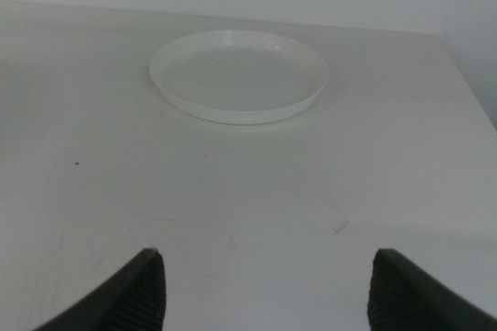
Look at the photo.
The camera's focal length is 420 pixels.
What left-right and up-down translation of the end effector aligns it with the white bowl at pixel (239, 74), leaving depth alone in m? No need to be exact. -> left 0.02 m / up 0.01 m
What is the forward (approach-axis) distance from the jaw tips to the white bowl at pixel (239, 74) in m? No need to be exact. -> 0.37 m
